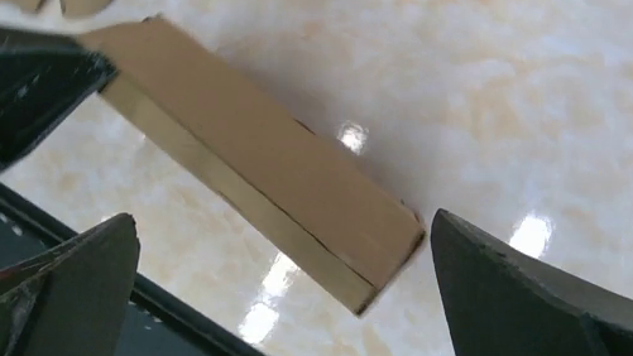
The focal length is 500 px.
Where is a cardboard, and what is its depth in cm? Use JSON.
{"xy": [291, 181], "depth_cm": 22.3}
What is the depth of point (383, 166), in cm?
32.0
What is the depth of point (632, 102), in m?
0.290
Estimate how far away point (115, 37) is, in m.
0.236
